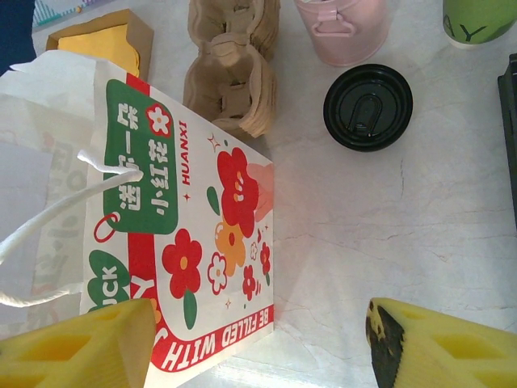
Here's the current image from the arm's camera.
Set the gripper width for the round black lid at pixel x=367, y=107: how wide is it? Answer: 9.0 cm
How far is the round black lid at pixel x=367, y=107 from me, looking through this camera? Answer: 35.0 cm
